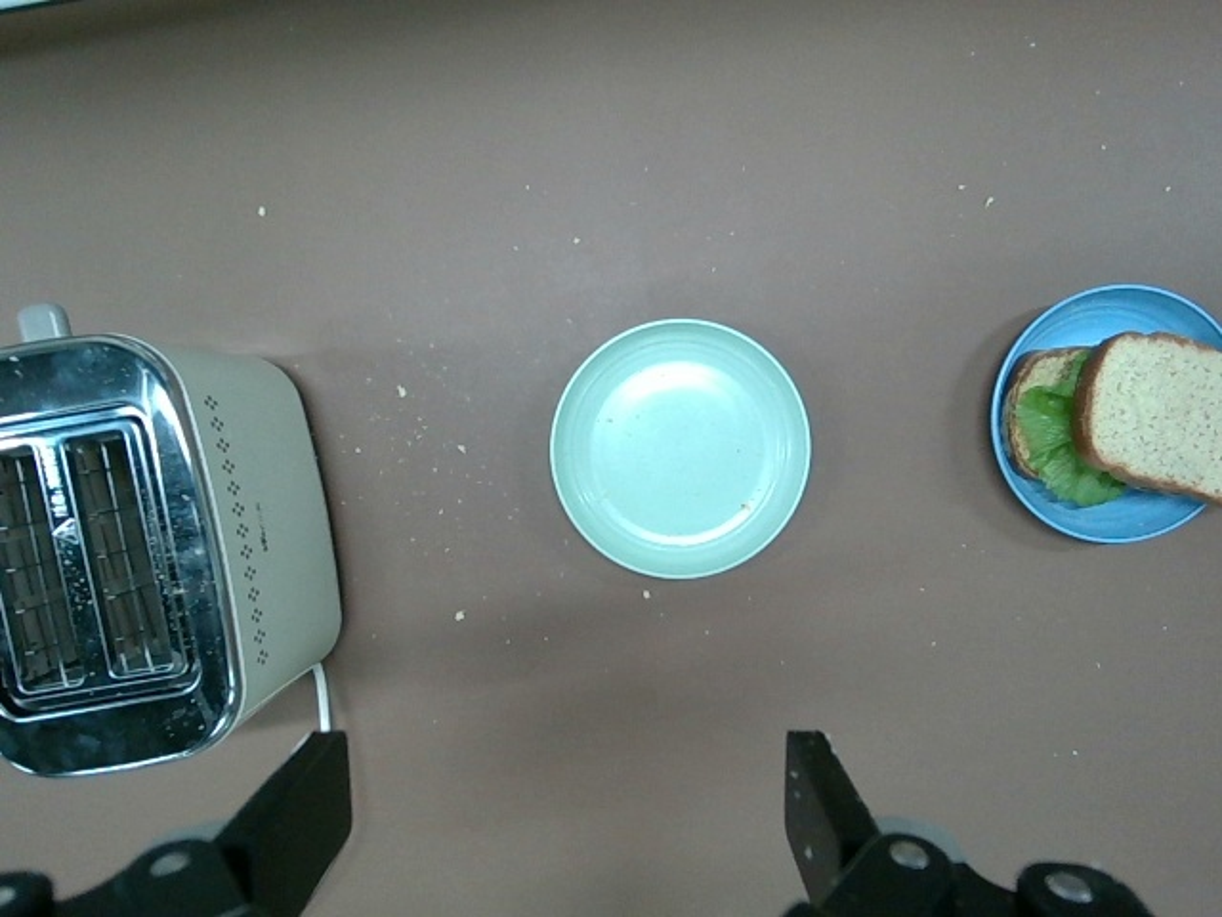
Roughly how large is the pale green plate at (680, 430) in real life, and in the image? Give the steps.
Real size ≈ 19.6 cm
Edge pixels: (589, 539), (772, 357)
Size in pixels = √((772 − 589)² + (539 − 357)²) = 258 px
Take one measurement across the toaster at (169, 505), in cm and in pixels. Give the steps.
Real size ≈ 23.5 cm
Edge pixels: (169, 348), (169, 759)
Size in pixels = 759 − 348 = 411 px
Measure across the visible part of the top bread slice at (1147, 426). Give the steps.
Real size ≈ 11.0 cm
Edge pixels: (1147, 335), (1147, 488)
Size in pixels = 488 − 335 = 153 px
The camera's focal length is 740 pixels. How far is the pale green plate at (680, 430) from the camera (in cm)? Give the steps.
Distance = focal length × real size ÷ size in pixels = 740 × 19.6 ÷ 258 = 56.2 cm
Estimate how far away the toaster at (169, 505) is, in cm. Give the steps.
Distance = focal length × real size ÷ size in pixels = 740 × 23.5 ÷ 411 = 42.3 cm
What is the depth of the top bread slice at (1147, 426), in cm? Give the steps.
Distance = focal length × real size ÷ size in pixels = 740 × 11.0 ÷ 153 = 53.2 cm
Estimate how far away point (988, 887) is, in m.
0.105
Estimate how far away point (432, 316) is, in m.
0.579
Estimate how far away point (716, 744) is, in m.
0.601
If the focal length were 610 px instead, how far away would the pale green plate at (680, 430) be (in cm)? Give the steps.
Distance = focal length × real size ÷ size in pixels = 610 × 19.6 ÷ 258 = 46.3 cm
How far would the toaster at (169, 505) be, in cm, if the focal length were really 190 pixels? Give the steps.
Distance = focal length × real size ÷ size in pixels = 190 × 23.5 ÷ 411 = 10.9 cm
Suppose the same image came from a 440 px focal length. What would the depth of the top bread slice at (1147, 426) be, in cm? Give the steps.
Distance = focal length × real size ÷ size in pixels = 440 × 11.0 ÷ 153 = 31.6 cm
